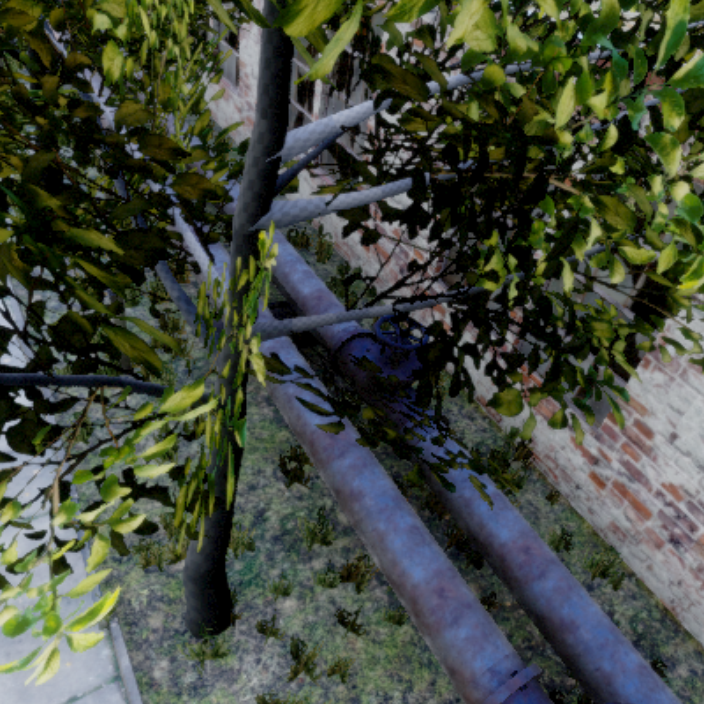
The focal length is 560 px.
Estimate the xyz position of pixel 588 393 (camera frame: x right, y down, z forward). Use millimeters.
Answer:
(1307, 231, 2930)

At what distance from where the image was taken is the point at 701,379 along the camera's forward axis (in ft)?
17.8

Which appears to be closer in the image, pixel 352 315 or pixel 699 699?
pixel 352 315

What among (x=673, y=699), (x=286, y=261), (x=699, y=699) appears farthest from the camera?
(x=286, y=261)

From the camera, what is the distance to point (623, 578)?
632cm

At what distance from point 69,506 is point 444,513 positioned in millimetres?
5290

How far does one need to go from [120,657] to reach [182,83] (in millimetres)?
4641

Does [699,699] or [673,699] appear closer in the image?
[673,699]

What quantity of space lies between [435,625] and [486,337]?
3311mm

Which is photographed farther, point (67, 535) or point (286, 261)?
point (286, 261)

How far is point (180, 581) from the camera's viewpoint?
5860 millimetres

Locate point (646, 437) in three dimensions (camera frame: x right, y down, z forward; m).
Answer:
(3.45, 1.00, 6.11)

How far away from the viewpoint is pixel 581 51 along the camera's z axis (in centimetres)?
224

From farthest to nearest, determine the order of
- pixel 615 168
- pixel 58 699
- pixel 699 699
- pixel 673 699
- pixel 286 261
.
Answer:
pixel 286 261 → pixel 699 699 → pixel 58 699 → pixel 673 699 → pixel 615 168

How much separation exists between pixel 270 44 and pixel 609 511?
21.4 feet

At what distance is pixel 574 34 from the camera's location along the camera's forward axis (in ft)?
8.76

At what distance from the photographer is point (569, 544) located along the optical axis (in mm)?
6616

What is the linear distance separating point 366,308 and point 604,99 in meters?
1.53

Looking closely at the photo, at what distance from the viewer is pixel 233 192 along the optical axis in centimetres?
1003

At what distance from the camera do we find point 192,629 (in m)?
5.33

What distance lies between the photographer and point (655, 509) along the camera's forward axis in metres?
6.16

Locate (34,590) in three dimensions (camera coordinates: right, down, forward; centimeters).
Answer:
(-93, 72, 179)

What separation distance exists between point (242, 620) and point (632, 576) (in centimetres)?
469
